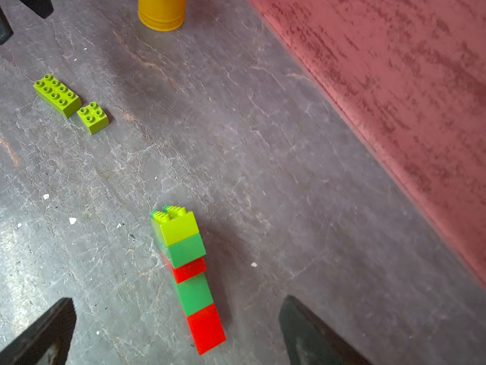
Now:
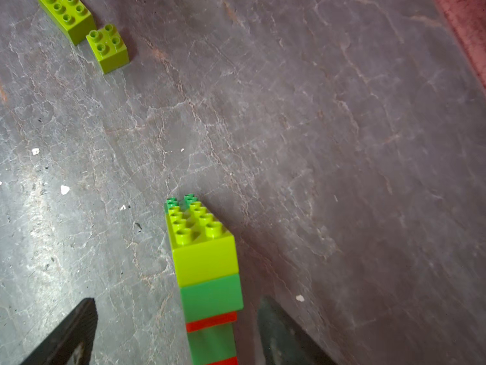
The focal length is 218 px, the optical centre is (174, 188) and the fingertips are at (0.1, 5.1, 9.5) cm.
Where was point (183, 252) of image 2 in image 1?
[164, 226]
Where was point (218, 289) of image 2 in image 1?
[189, 244]
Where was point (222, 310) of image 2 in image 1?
[194, 257]
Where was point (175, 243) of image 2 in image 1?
[161, 224]
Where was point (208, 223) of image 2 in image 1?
[178, 209]
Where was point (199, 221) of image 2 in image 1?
[172, 211]
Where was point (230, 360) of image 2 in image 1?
[210, 307]
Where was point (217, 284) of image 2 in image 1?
[188, 241]
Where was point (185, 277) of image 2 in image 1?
[169, 241]
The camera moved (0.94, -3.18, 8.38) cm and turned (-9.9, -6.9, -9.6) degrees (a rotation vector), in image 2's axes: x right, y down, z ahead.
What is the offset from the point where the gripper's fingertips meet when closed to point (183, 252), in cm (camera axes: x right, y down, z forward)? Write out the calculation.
Same point in image 1: (164, 226)
Lens distortion: small
Without the rotation = (164, 226) rotated by (9.9, 6.9, 9.6) degrees = (187, 188)
Disparity in y = 188 - 252 = -64 px
Pixels from centre = 188 - 188 = 0 px
Depth = (focal length * move down - pixels from centre * move ahead) / disparity = (218 * (-3.18) - 0 * 8.38) / (-64) = (-693.24 - 0) / (-64) = -693.24 / (-64) = 10.8 cm
Right of the camera: about 0.4 cm
Down from the camera: about 2.9 cm
Offset = (right, down, depth) - fingertips = (0.4, 2.9, 10.8) - (0.1, 5.1, 9.5) = (0.3, -2.2, 1.3) cm
Is that point where the fingertips would close? no
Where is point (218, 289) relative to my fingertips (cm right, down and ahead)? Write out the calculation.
Same point in image 1: (189, 244)
Lens distortion: small
Without the rotation = (189, 244) rotated by (9.9, 6.9, 9.6) degrees = (208, 210)
Disparity in y = 210 - 289 = -79 px
Pixels from centre = 210 - 188 = 22 px
Depth = (focal length * move down - pixels from centre * move ahead) / disparity = (218 * (-3.18) - 22 * 8.38) / (-79) = (-693.24 - 184.36) / (-79) = -877.6 / (-79) = 11.1 cm
Right of the camera: about 2.3 cm
Down from the camera: about 4.8 cm
Offset = (right, down, depth) - fingertips = (2.3, 4.8, 11.1) - (0.1, 5.1, 9.5) = (2.2, -0.3, 1.6) cm
Is that point where the fingertips would close? no
